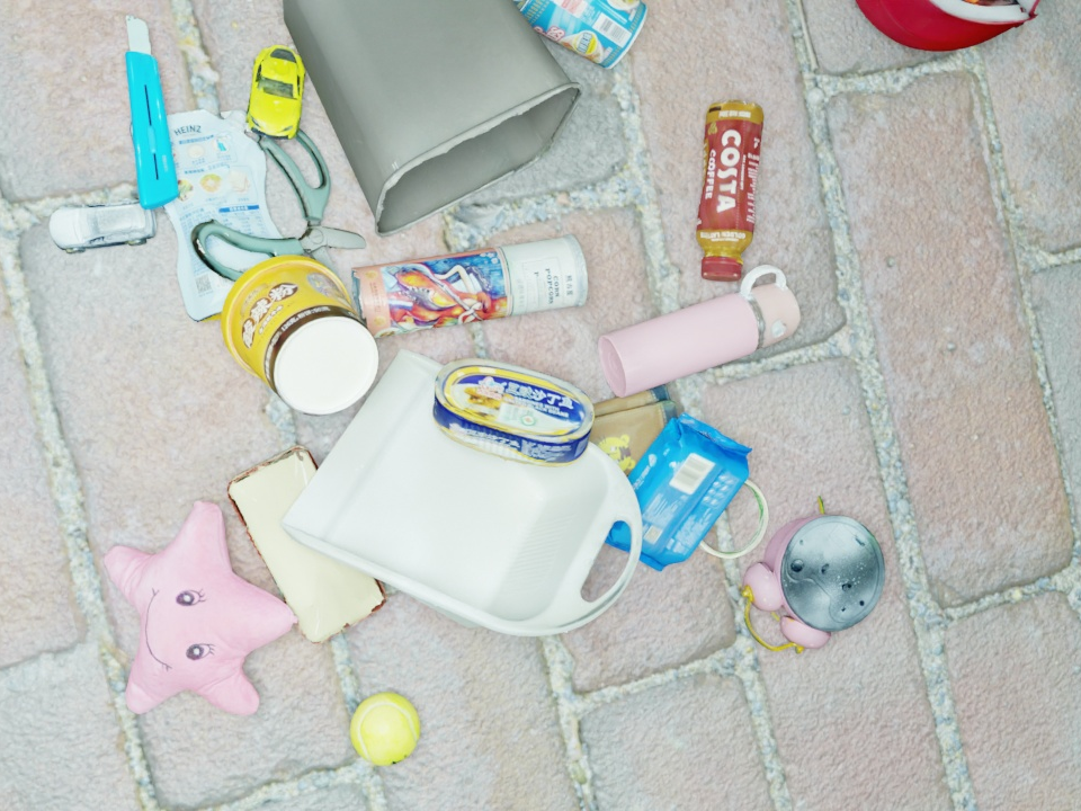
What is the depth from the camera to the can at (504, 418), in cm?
93.3
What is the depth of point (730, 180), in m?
1.012
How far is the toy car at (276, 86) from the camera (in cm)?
94.0
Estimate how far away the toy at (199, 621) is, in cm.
91.5
